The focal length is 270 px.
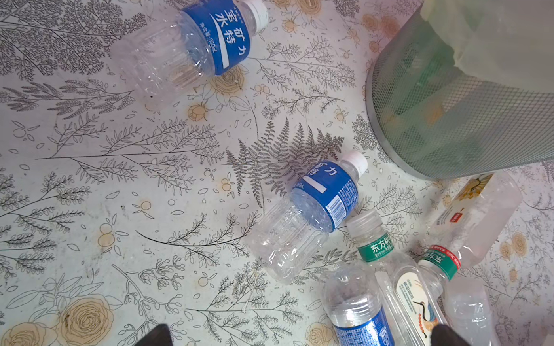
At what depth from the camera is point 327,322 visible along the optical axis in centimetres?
29.8

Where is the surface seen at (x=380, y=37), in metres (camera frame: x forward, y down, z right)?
(0.419, -0.200, 0.167)

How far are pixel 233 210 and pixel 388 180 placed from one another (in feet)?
0.723

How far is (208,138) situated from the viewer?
307 millimetres

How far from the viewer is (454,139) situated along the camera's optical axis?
281 millimetres

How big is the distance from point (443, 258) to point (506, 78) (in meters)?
0.212

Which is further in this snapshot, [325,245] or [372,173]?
[372,173]

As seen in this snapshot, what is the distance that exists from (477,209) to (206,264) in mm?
344

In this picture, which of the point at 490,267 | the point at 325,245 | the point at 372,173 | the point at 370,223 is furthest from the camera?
the point at 490,267

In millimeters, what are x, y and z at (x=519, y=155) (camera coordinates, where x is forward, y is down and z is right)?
(253, -16, 253)

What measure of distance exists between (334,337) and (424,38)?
326mm

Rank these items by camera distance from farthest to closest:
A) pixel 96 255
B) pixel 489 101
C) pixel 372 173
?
pixel 372 173 > pixel 96 255 > pixel 489 101

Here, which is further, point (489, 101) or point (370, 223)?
point (370, 223)

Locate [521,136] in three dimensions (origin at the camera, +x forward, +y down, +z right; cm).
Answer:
(22.9, -3.2, 23.1)

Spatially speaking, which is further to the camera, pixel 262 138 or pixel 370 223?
pixel 262 138

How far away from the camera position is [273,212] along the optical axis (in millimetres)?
303

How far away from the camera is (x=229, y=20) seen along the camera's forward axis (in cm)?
27.4

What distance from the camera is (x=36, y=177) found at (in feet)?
0.844

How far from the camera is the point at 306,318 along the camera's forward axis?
0.293 m

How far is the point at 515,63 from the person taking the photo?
17.8 centimetres

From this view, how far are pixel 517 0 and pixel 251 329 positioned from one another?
0.334 meters

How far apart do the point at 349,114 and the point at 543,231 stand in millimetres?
441

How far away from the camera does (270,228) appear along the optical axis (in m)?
0.301
